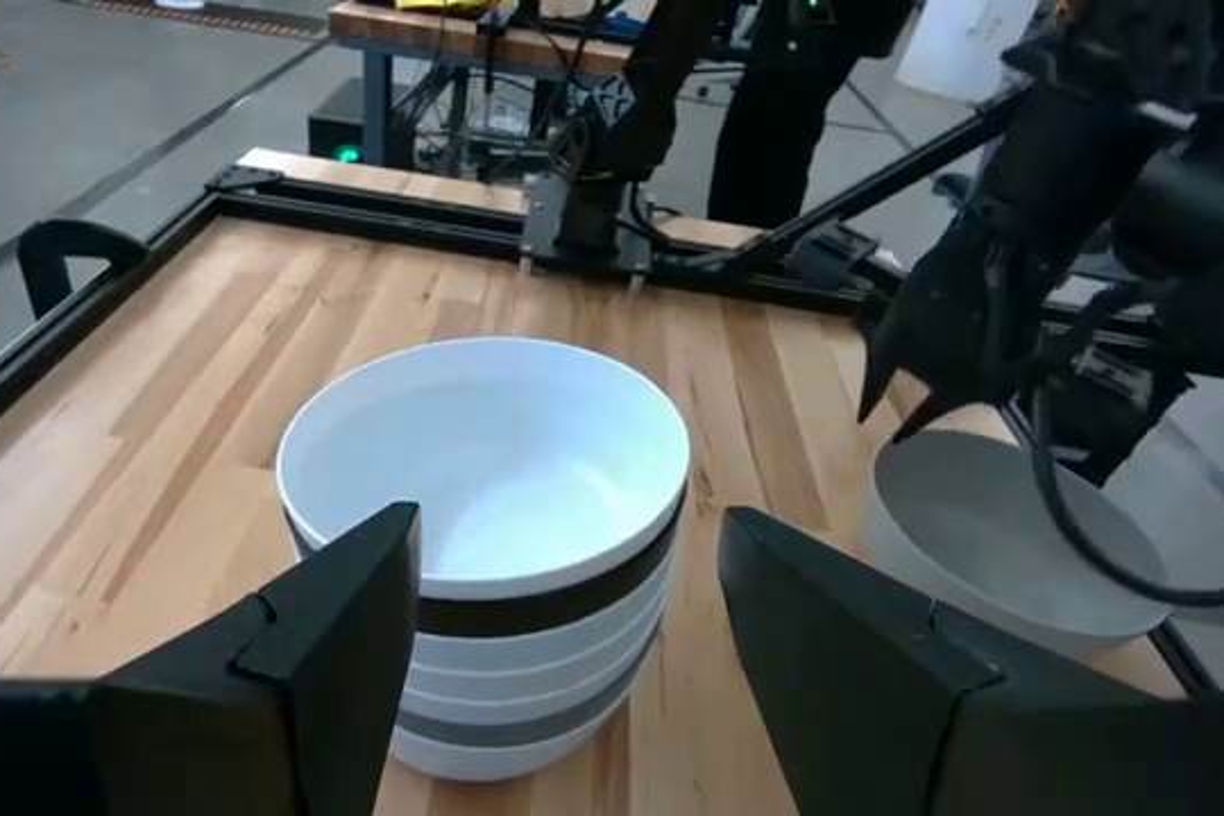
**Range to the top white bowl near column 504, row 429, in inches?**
12.3 in

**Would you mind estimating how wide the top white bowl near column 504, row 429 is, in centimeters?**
14.7 cm

